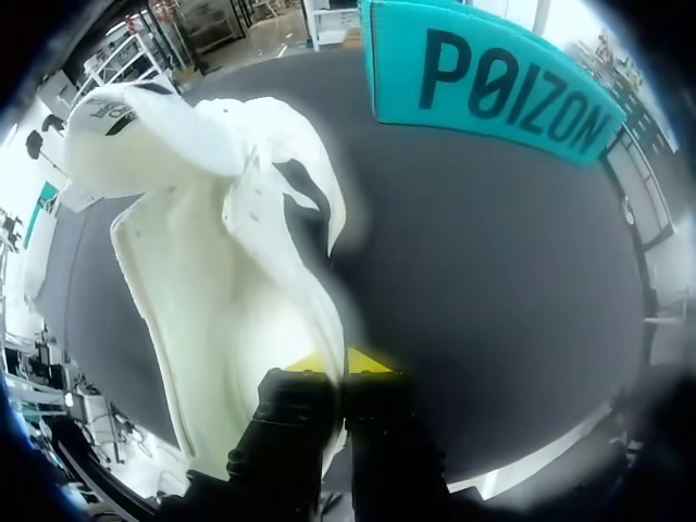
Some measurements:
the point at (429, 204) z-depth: 197 millimetres
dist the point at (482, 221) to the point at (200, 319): 266 millimetres
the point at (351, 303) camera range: 178 millimetres
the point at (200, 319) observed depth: 160 millimetres
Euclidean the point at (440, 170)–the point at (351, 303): 162 millimetres
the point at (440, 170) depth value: 207 millimetres
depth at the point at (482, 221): 187 millimetres
